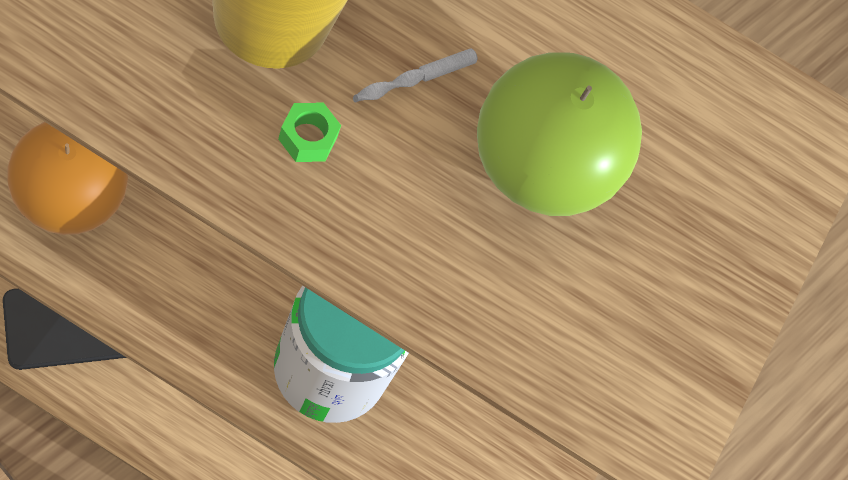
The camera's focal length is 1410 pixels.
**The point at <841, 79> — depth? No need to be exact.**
1.48 m.

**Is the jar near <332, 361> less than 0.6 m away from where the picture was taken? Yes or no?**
No.

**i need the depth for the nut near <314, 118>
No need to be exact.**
0.70 m.

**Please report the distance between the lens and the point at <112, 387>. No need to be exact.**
1.19 m.

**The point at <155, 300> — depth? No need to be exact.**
0.94 m.

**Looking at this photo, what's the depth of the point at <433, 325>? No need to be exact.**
0.68 m.

